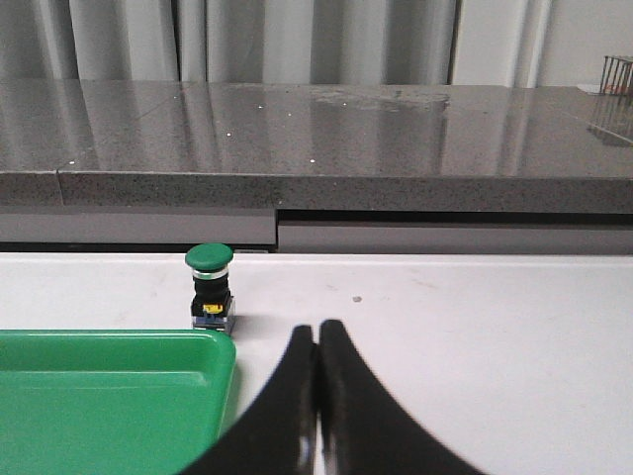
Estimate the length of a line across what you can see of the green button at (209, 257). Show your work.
True size ≈ 3.7 cm
Edges: (185, 257), (231, 257)
Size in pixels = 231 - 185 = 46 px
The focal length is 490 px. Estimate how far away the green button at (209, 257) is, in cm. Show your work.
Depth = focal length * true size / size in pixels = 490 * 3.7 / 46 = 39.4 cm
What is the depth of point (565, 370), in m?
0.392
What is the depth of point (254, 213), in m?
0.546
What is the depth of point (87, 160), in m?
0.550
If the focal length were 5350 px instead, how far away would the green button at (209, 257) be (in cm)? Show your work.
Depth = focal length * true size / size in pixels = 5350 * 3.7 / 46 = 430.3 cm
